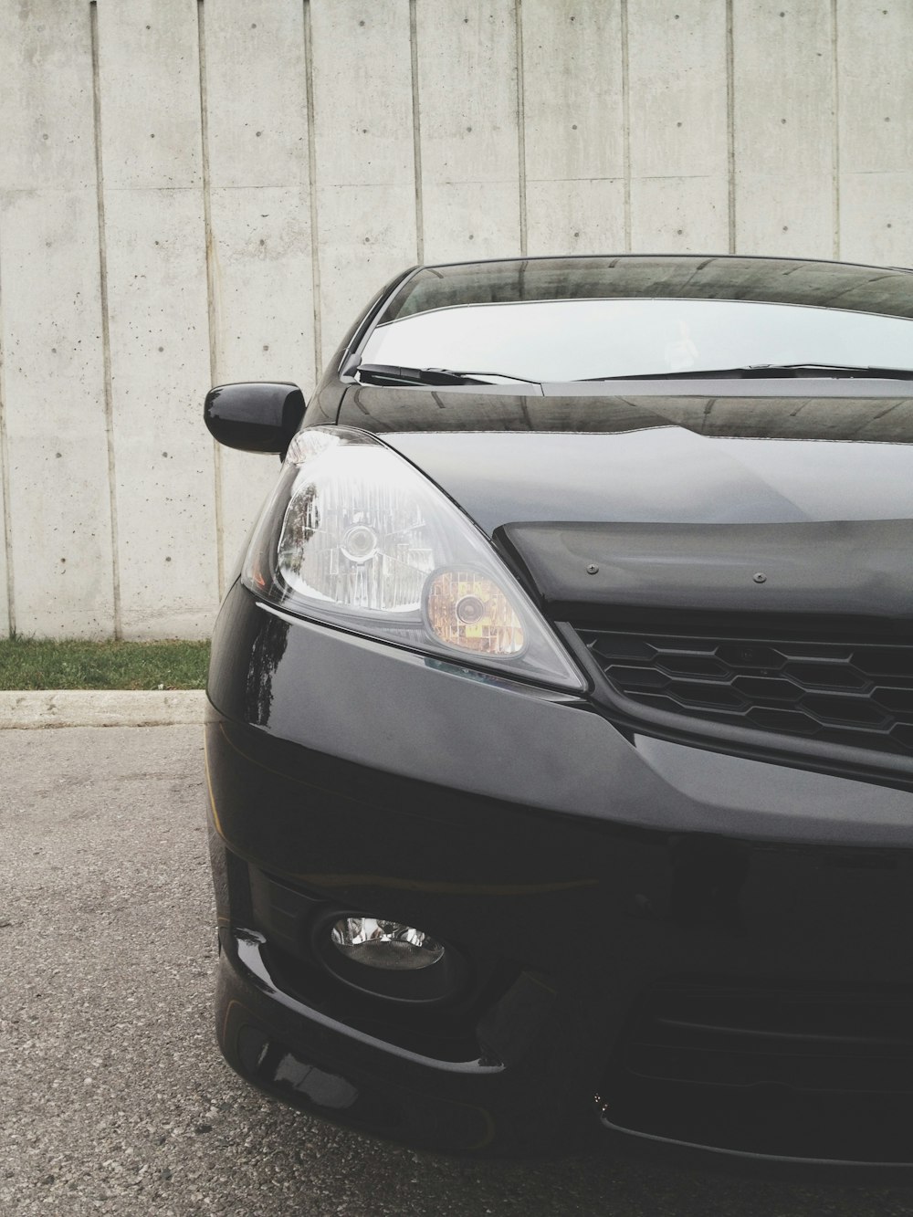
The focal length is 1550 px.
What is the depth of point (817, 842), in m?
1.79
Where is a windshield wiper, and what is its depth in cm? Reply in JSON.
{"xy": [427, 376], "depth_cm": 265.6}
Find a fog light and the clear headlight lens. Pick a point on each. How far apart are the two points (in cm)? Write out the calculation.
Fog light: at (387, 958), depth ≈ 194.2 cm
Clear headlight lens: at (393, 559), depth ≈ 208.0 cm
Gap in the image plane ≈ 50.3 cm
Depth gap = 208.0 − 194.2 = 13.8 cm
Distance = √(gap in the image plane² + depth gap²) = √(50.3² + 13.8²) = 52.2 cm
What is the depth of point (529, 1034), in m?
1.86
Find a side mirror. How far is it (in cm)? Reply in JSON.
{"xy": [255, 415], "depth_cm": 303.7}
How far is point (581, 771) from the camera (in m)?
1.85
